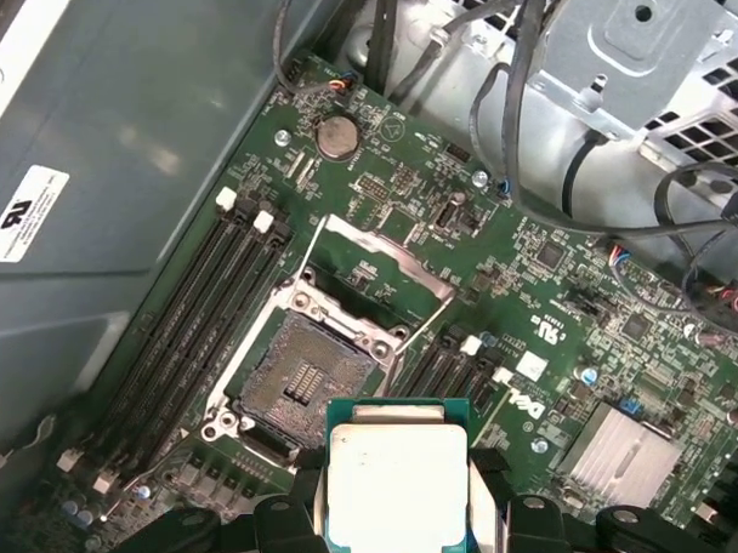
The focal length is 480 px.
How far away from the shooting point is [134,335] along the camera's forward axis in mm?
244

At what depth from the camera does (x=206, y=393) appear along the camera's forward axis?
0.25m

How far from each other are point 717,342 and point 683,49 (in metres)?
0.16

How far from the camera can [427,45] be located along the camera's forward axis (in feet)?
0.85

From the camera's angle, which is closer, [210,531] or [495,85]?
[210,531]

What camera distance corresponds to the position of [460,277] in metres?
0.25

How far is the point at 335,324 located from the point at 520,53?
0.14m

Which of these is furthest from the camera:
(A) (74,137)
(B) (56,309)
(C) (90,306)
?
(C) (90,306)

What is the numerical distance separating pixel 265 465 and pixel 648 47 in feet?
0.80

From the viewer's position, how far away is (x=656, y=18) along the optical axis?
161 mm

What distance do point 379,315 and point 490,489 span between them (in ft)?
0.44

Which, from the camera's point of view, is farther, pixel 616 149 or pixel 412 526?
pixel 616 149

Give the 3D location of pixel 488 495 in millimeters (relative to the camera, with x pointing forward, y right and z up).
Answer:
(118, 30, -55)

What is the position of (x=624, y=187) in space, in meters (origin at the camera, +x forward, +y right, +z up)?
(0.260, 0.139, 0.049)

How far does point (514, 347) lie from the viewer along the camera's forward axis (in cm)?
24.7

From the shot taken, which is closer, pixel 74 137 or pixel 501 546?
pixel 501 546

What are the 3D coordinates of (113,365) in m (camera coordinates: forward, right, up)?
(0.245, -0.131, -0.046)

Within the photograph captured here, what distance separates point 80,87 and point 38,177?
0.089 feet

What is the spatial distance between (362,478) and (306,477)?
0.071 ft

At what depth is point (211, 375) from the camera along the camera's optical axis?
0.805 feet

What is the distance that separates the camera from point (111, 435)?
24.4 cm

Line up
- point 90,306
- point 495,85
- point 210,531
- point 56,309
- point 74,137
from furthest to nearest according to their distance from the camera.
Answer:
point 495,85 → point 90,306 → point 56,309 → point 74,137 → point 210,531

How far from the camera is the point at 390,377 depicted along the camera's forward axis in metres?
0.24
